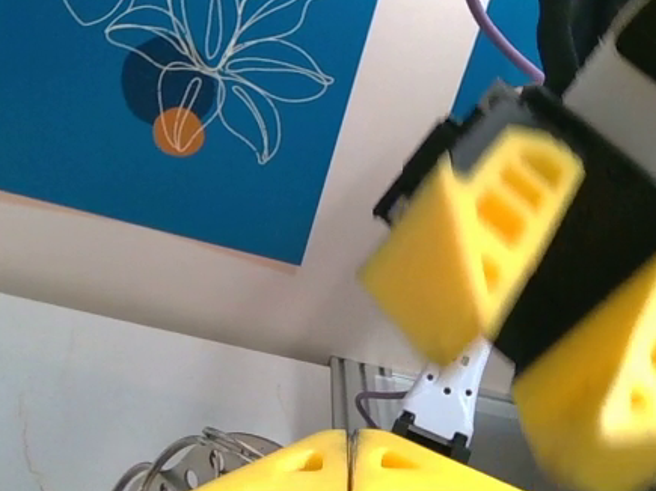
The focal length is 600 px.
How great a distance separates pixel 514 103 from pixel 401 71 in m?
0.58

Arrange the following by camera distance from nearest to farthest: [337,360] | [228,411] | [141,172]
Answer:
[228,411]
[141,172]
[337,360]

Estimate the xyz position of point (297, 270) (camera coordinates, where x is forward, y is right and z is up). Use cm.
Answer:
(79.7, -4.0, -3.3)

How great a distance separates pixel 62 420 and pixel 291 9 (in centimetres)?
50.6

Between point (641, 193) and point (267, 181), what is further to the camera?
point (267, 181)

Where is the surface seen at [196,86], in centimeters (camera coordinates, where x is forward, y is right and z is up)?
(70.6, -15.5, 18.9)

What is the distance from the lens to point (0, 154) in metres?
0.74

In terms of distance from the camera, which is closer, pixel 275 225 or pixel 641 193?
pixel 641 193

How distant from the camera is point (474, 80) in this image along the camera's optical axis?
710 millimetres

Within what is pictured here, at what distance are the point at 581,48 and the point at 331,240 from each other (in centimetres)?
58.5

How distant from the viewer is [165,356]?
746 millimetres

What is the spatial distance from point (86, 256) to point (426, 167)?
70.6cm

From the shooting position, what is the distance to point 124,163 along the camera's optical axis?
2.430 ft

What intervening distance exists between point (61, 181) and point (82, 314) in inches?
6.81

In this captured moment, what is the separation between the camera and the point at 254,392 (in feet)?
2.38

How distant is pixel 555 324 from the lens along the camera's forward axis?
6.62 inches

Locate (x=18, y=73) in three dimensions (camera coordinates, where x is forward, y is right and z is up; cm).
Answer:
(70.2, -36.4, 20.3)

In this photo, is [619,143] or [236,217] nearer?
[619,143]

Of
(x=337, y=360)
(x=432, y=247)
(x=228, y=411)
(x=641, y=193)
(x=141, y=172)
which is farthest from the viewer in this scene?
(x=337, y=360)

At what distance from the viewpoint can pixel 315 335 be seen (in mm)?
836

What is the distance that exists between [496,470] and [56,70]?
2.332ft

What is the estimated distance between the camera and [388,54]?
27.35 inches

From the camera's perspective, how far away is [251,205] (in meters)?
0.76
